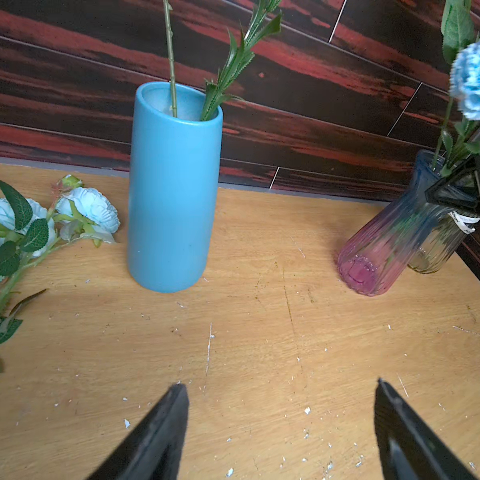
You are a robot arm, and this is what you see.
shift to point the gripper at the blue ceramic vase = 9 centimeters left, 2 centimeters up
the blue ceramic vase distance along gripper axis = 18 centimeters
